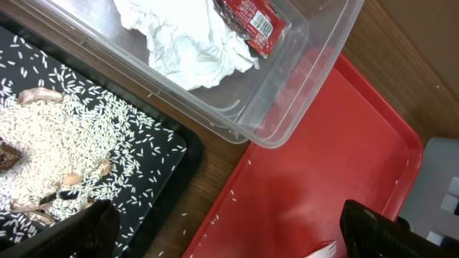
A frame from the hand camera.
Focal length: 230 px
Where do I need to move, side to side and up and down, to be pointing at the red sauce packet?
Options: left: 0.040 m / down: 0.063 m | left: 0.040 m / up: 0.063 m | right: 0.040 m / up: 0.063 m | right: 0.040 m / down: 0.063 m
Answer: right: 0.040 m / up: 0.063 m
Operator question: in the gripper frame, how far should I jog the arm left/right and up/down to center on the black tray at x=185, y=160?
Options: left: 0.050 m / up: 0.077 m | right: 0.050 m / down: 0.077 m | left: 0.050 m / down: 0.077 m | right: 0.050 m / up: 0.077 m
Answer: left: 0.050 m / down: 0.077 m
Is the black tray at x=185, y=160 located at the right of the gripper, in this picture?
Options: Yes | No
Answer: No
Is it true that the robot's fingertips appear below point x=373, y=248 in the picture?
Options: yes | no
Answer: no
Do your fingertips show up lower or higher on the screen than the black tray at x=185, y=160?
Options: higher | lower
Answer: lower
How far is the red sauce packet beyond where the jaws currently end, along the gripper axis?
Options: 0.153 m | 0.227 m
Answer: 0.227 m
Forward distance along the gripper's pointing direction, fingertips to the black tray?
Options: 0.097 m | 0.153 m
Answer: 0.153 m
